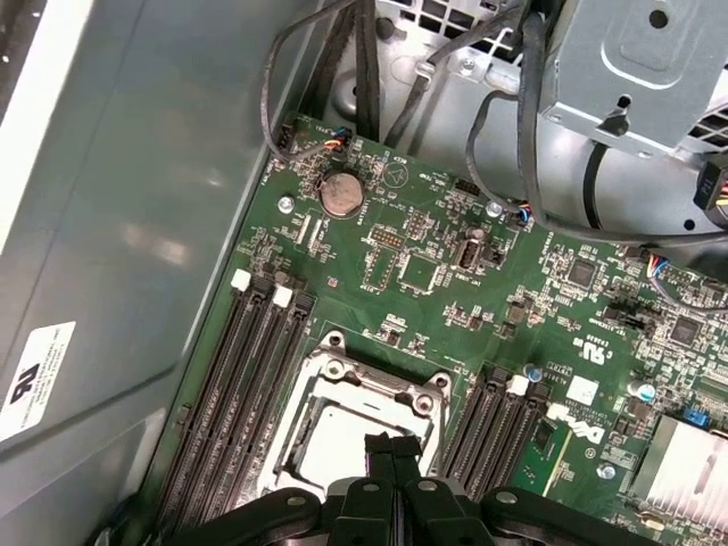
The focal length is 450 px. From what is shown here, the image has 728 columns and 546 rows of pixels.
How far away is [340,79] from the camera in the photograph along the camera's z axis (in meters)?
0.232

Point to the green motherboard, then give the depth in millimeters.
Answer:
(455, 286), 219 millimeters

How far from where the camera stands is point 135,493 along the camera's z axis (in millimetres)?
224

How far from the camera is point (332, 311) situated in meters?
0.220

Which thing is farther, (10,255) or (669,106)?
(669,106)

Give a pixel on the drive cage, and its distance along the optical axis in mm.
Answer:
(648,58), 135 mm

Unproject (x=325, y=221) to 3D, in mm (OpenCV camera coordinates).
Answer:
(-19, -28, 219)

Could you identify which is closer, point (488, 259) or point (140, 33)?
point (140, 33)

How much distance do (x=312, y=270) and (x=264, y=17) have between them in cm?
10.8

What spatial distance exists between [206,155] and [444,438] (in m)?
0.165

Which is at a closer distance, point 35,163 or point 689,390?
point 35,163

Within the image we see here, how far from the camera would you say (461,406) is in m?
0.221

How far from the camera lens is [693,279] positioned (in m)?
0.218

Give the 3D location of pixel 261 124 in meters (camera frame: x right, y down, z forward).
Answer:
(-0.046, -0.069, 0.200)

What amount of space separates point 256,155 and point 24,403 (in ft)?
0.449

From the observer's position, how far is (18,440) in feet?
0.379

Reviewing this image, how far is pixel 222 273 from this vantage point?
223mm

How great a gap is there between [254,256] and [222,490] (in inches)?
4.63

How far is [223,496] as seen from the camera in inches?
8.75
